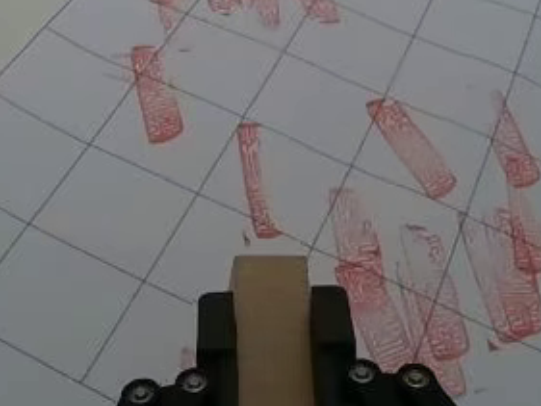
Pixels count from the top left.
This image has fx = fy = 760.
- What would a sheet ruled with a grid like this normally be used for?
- Drawing or marking on
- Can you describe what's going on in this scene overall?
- A black gripper holds a tan block over a pale surface ruled with dark grid lines. Red, roughly rectangular ink marks are scattered across the surface, with some overlapping on the right.
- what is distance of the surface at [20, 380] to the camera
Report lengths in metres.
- Along the camera's viewing axis, the surface at [20, 380] is 0.21 metres out.
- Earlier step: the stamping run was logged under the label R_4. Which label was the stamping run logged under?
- R_4
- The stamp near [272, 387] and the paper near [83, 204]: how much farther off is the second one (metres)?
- With the stamp near [272, 387] set to zero depth, the paper near [83, 204] sits at 0.07 metres.
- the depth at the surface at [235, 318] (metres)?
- Along the camera's viewing axis, the surface at [235, 318] is 0.17 metres out.
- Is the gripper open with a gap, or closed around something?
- The gripper is closed around a tan block.
